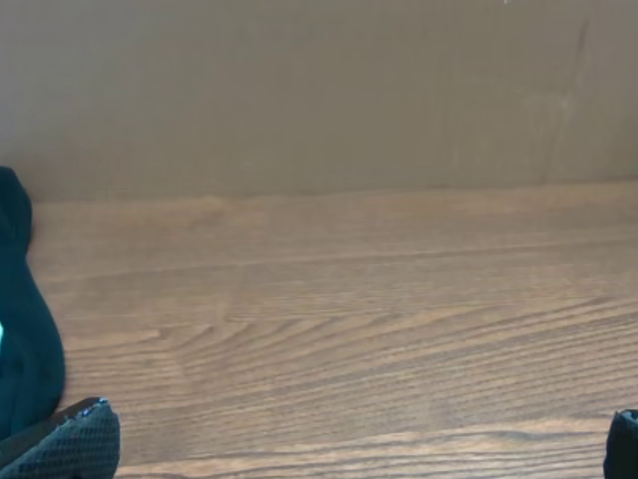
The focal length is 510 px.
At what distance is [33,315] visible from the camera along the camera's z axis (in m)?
0.395

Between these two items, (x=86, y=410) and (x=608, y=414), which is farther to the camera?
(x=608, y=414)

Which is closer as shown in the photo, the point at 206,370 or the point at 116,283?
the point at 206,370

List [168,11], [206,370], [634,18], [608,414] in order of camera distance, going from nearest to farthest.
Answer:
1. [608,414]
2. [206,370]
3. [168,11]
4. [634,18]

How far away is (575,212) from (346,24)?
32.8 cm

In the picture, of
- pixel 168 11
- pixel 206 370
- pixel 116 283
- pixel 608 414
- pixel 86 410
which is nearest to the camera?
pixel 86 410

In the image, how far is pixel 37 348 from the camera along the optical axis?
0.354m

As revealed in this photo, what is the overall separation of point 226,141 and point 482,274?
31.3cm

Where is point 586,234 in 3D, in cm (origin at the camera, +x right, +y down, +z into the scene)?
(28.3, -0.5, 51.7)

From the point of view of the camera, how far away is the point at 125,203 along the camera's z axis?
0.601 meters

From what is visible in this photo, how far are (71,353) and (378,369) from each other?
217 millimetres

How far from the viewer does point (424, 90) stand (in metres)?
0.567

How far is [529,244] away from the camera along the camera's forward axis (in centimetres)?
50.3

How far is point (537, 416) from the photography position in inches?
12.14

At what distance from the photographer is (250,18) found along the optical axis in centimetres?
51.5

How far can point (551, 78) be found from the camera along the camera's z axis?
572 mm

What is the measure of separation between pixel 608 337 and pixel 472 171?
11.92 inches

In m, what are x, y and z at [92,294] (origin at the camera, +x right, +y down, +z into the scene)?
(-0.186, 0.046, 0.442)

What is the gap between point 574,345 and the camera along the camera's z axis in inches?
14.38

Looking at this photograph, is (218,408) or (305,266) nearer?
(218,408)

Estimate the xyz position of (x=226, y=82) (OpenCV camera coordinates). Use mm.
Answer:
(-95, -163, 547)

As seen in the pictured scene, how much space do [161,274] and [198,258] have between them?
0.124ft

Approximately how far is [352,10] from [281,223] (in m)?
0.228
